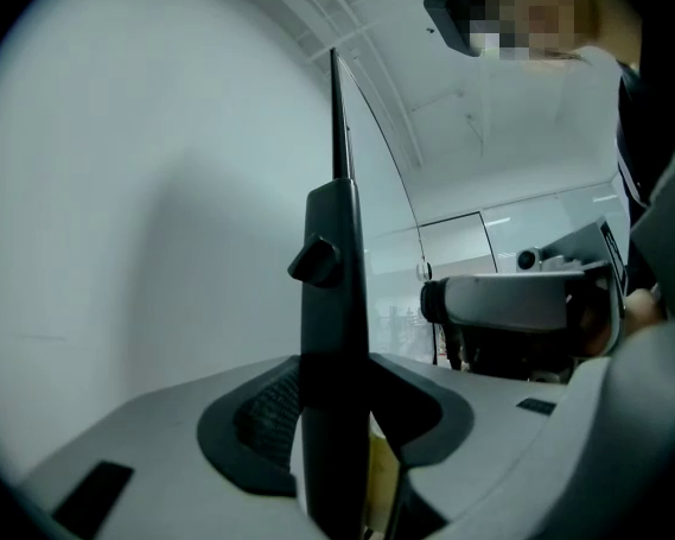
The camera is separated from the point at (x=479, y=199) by 1.97 m.
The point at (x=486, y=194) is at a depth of 1.92 m.
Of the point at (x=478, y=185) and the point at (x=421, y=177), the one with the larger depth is the point at (x=421, y=177).
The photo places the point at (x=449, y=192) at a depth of 2.18 m.
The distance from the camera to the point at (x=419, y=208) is 2.39 m.
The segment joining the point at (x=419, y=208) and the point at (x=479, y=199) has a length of 0.86 m.
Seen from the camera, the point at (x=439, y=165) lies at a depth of 2.21 m.
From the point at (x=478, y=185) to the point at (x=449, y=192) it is 0.44 m.
